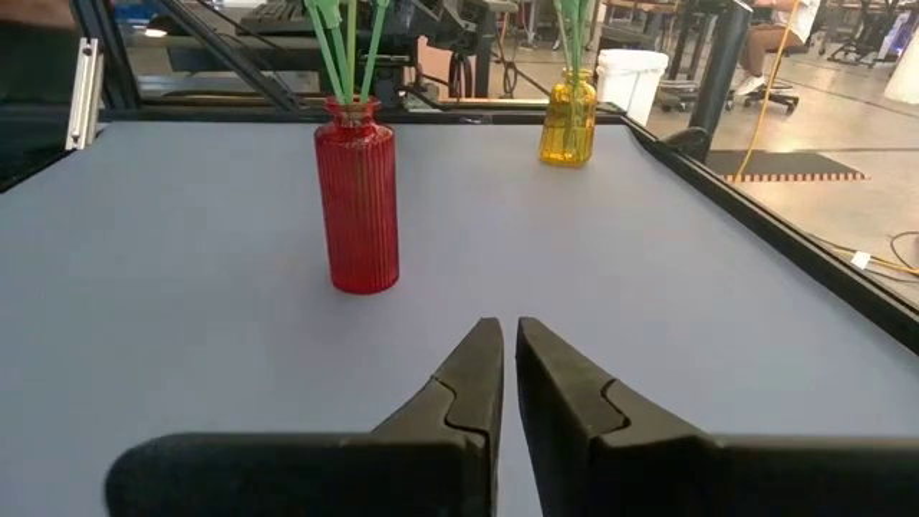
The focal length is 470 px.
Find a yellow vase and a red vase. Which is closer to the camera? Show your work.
Yellow vase: at (566, 142), depth ≈ 59.8 cm
Red vase: at (355, 144), depth ≈ 29.0 cm
Depths: 29.0 < 59.8
Answer: red vase
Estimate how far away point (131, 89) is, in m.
0.69
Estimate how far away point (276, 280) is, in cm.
37.5
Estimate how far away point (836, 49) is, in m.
4.38
